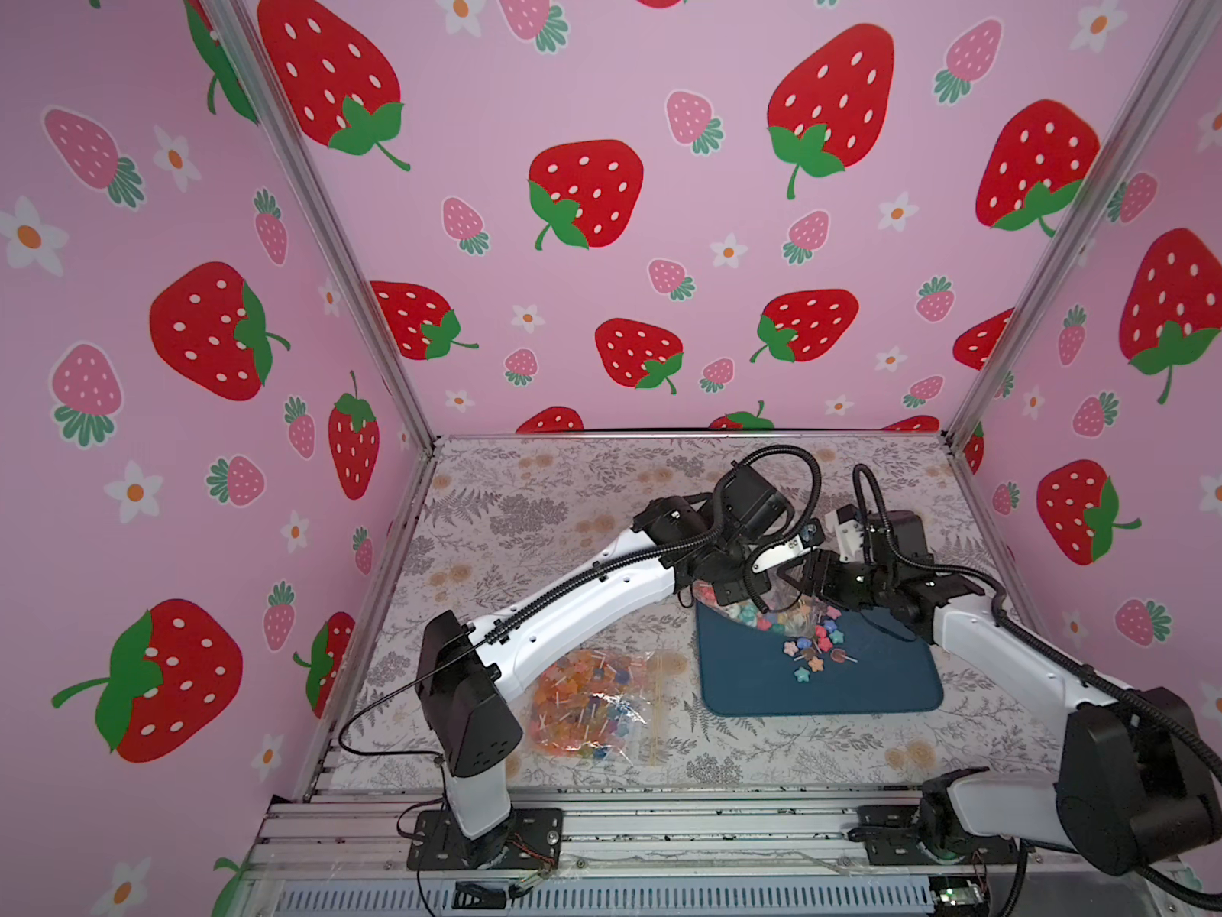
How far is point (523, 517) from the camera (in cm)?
111.0
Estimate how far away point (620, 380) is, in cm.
118.2
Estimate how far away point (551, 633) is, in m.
0.464
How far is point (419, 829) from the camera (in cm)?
75.7
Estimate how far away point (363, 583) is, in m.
1.039
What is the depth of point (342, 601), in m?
1.023
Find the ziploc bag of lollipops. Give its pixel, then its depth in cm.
(592, 703), 86.0 cm
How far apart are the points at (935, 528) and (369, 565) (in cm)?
109.3
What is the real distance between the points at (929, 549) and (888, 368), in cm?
37.8
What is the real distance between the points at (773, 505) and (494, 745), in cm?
34.5
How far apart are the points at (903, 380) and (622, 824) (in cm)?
98.6
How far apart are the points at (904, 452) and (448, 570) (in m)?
0.976
